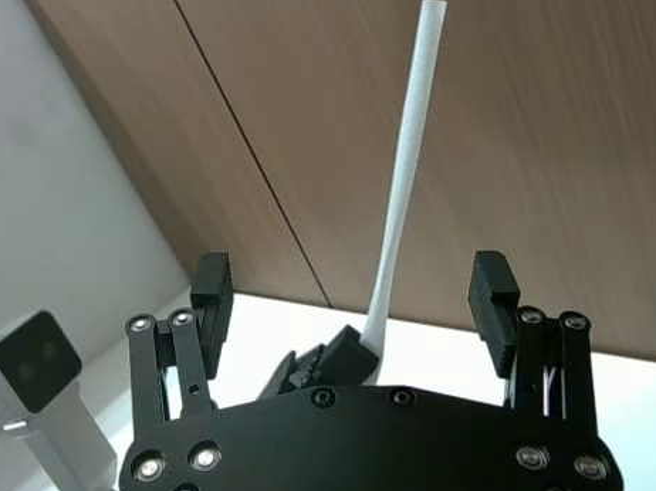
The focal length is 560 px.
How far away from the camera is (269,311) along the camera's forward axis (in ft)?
2.497

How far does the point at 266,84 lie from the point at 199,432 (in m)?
0.440

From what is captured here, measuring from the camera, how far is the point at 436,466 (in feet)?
0.363

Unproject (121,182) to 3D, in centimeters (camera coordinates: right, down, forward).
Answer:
(-32.9, -10.1, 87.5)

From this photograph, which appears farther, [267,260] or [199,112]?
[267,260]

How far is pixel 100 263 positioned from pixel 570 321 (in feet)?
2.714

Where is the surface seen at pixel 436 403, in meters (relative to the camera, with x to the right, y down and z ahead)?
(0.023, 0.034, 0.123)

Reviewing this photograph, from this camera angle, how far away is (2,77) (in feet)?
2.446

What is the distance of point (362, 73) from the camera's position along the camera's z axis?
0.438 meters

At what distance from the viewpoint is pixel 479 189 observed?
0.431 meters

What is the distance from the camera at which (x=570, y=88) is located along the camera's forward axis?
1.123 feet

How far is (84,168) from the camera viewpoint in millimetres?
834

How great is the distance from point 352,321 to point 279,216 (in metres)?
0.146

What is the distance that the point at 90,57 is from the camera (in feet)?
2.350

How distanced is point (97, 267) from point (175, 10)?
47.1cm

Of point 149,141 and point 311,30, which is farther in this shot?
point 149,141

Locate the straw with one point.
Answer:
[405,172]

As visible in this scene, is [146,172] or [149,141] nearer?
[149,141]
